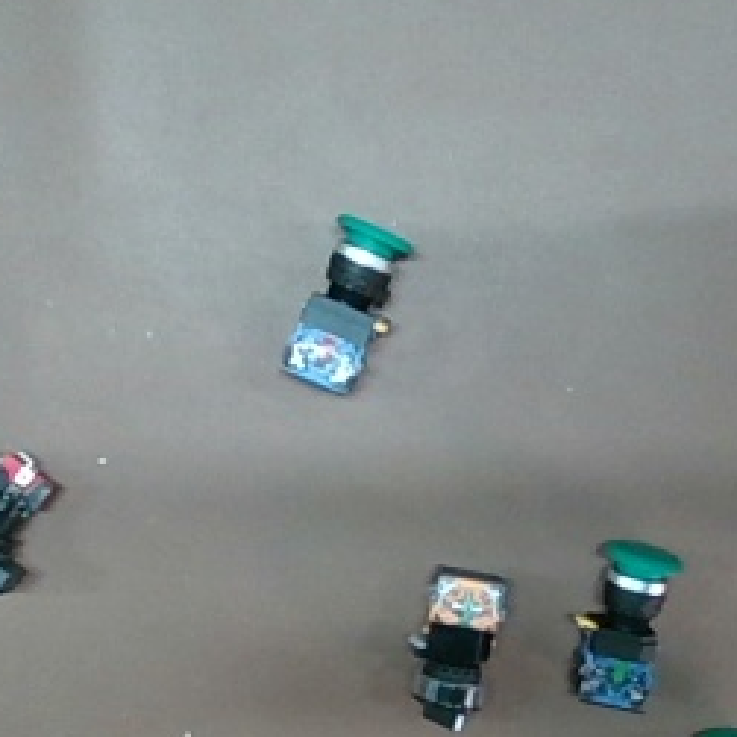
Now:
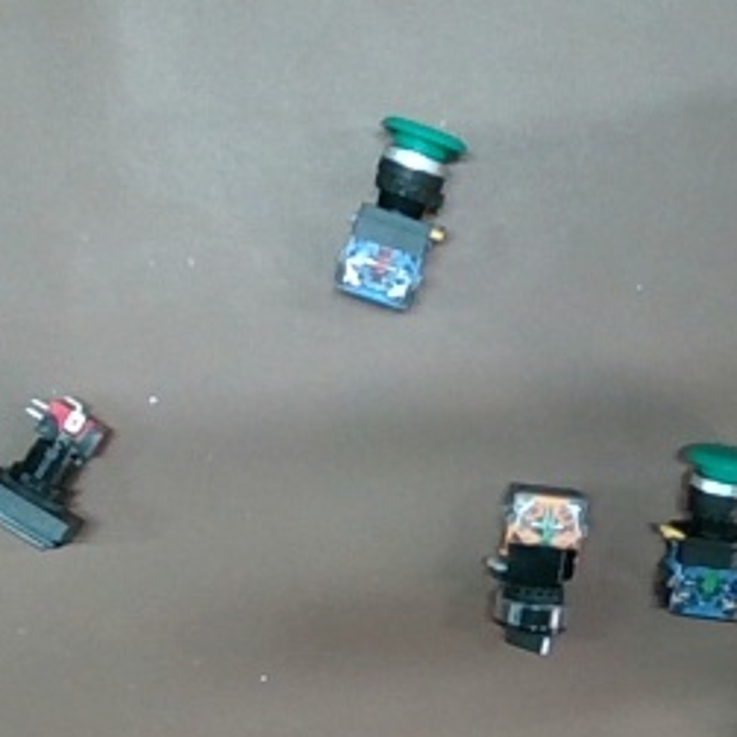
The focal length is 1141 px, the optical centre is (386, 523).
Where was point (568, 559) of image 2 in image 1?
[485, 641]
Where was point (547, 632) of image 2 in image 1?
[462, 710]
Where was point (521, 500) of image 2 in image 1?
[444, 582]
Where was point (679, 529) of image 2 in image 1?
[593, 621]
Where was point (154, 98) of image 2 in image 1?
[126, 180]
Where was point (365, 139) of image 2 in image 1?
[320, 233]
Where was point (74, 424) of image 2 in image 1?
[24, 478]
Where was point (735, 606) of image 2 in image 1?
[642, 697]
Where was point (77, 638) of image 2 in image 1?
[10, 684]
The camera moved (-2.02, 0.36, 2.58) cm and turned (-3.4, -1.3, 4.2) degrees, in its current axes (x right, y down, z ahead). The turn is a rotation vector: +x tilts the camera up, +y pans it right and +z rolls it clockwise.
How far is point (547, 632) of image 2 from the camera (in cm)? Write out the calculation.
Same point in image 1: (462, 710)
Lens distortion: small
With the camera's turn undone = (462, 710) rotated by (3.4, 1.3, -4.2) degrees = (498, 634)
Shift in x = 498 - 547 = -49 px
Pixels from centre = 498 - 386 = 112 px
Depth = (focal length * move right - pixels from centre * move ahead) / shift = (1141 * (-2.02) - 112 * 2.58) / (-49) = (-2304.82 - 288.96) / (-49) = -2593.78 / (-49) = 52.9 cm
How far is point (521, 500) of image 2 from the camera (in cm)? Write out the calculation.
Same point in image 1: (444, 582)
Lens distortion: small
With the camera's turn undone = (444, 582) rotated by (3.4, 1.3, -4.2) degrees = (472, 509)
Shift in x = 472 - 521 = -49 px
Pixels from centre = 472 - 386 = 86 px
Depth = (focal length * move right - pixels from centre * move ahead) / shift = (1141 * (-2.02) - 86 * 2.58) / (-49) = (-2304.82 - 221.88) / (-49) = -2526.7 / (-49) = 51.6 cm
